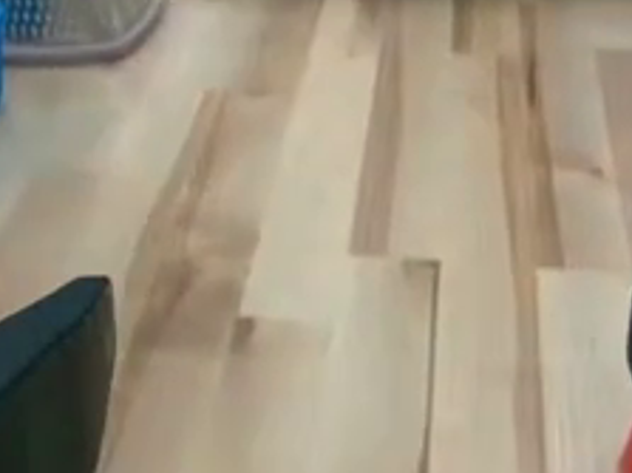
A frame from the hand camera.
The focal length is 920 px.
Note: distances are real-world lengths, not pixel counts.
the spot at (92, 109) to the spot at (440, 465) dist - 30.5 centimeters
camera range to the spot at (1, 92) - 54.7 centimeters
depth of the spot at (225, 397) - 38.1 centimeters
camera depth of the spot at (92, 109) - 54.0 centimeters
straight-line distance the spot at (522, 270) to the spot at (1, 92) - 32.6 centimeters
sensor-to-spot at (522, 270) distance - 42.9 centimeters
camera range to the spot at (151, 18) - 60.5 centimeters
